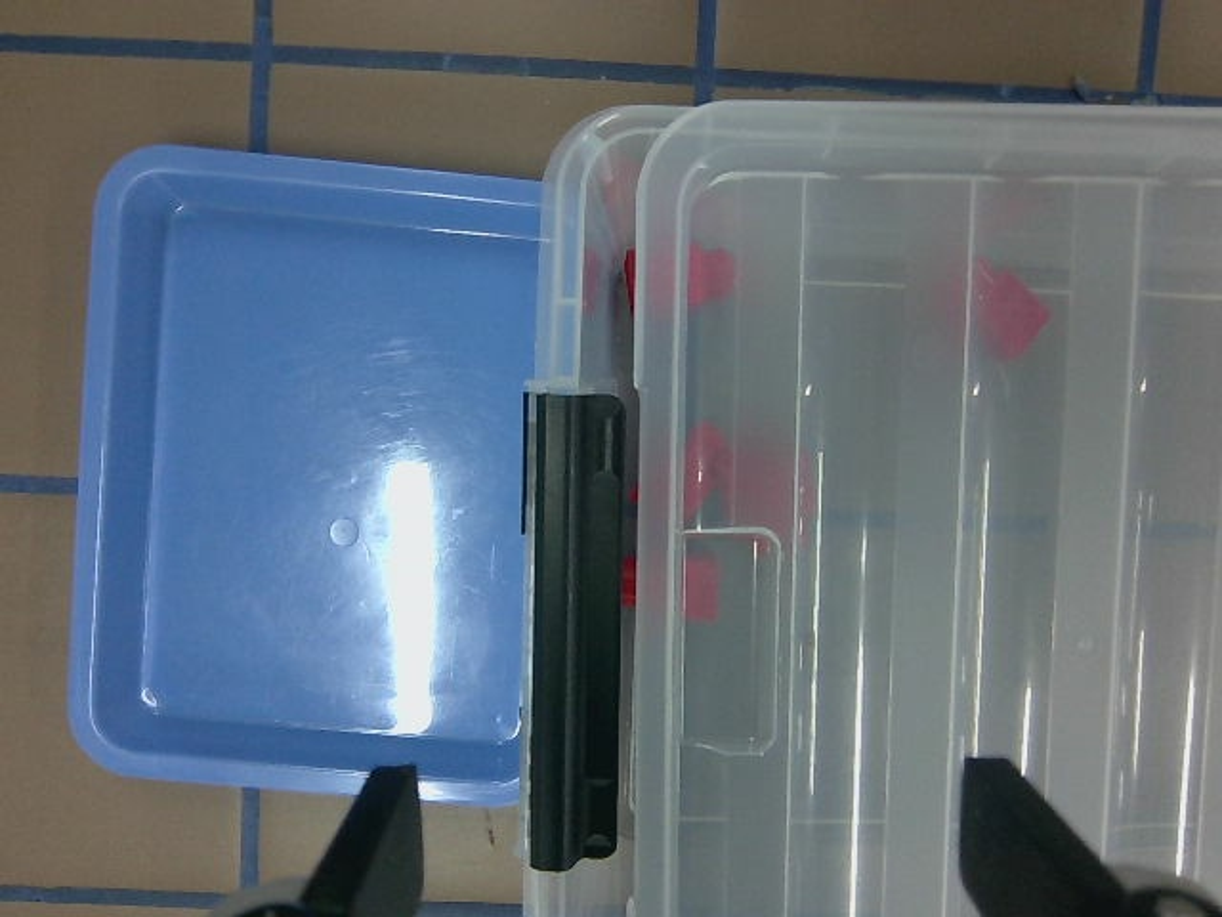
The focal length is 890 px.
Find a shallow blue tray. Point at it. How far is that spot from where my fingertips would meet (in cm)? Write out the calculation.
Where the fingertips would meet: pixel (684, 779), depth: about 16.0 cm
Shallow blue tray: pixel (312, 344), depth: about 48.5 cm
Ahead = object depth - fingertip depth = 48.5 - 16.0 = 32.5 cm
Right of the fingertips: about -17.9 cm
Down from the fingertips: about -12.2 cm
Total distance = sqrt(ahead^2 + right^2 + down^2) = sqrt(32.5^2 + (-17.9)^2 + (-12.2)^2) = 39.1 cm
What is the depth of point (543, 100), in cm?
48.1
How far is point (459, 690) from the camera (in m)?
0.499
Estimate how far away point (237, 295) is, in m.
0.482
